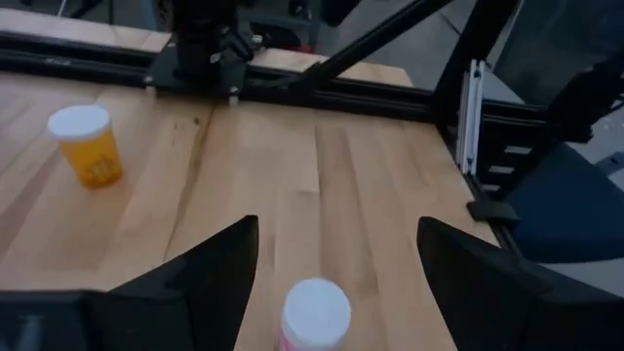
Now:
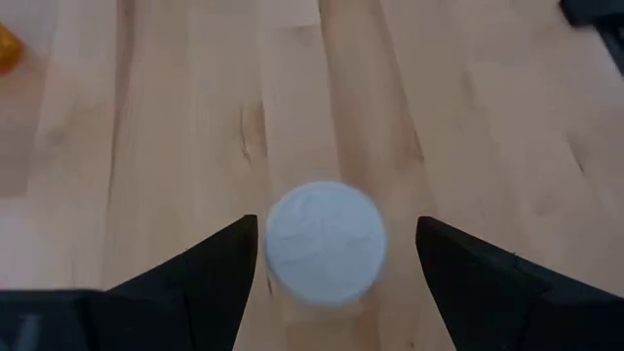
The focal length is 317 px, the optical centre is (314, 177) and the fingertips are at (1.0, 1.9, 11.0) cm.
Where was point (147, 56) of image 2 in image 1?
[203, 192]
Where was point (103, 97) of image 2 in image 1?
[169, 212]
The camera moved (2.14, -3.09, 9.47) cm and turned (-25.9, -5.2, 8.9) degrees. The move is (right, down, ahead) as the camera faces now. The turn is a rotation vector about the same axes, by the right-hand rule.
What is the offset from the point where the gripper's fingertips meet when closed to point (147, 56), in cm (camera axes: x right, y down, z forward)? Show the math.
Same point in image 1: (203, 192)
Lens distortion: small
Corrected for the turn = (203, 192) rotated by (25.9, 5.2, -8.9) degrees = (220, 60)
Shift in x = 220 - 147 = 73 px
Pixels from centre = 220 - 314 = -94 px
Depth = (focal length · move right - pixels from centre · move ahead) / shift = (317 · 2.14 - (-94) · 9.47) / 73 = (678.38 - (-890.18)) / 73 = 1568.56 / 73 = 21.5 cm
Right of the camera ≈ -11.4 cm
Down from the camera ≈ -8.4 cm
Offset = (right, down, depth) - fingertips = (-11.4, -8.4, 21.5) - (1.0, 1.9, 11.0) = (-12.4, -10.3, 10.5) cm
Is that point where the fingertips would close? no
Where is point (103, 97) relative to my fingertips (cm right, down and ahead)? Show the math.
Same point in image 1: (169, 212)
Lens distortion: small
Corrected for the turn = (169, 212) rotated by (25.9, 5.2, -8.9) degrees = (194, 87)
Shift in x = 194 - 103 = 91 px
Pixels from centre = 194 - 314 = -120 px
Depth = (focal length · move right - pixels from centre · move ahead) / shift = (317 · 2.14 - (-120) · 9.47) / 91 = (678.38 - (-1136.4)) / 91 = 1814.78 / 91 = 19.9 cm
Right of the camera ≈ -13.4 cm
Down from the camera ≈ -5.2 cm
Offset = (right, down, depth) - fingertips = (-13.4, -5.2, 19.9) - (1.0, 1.9, 11.0) = (-14.4, -7.1, 8.9) cm
Is that point where the fingertips would close? no
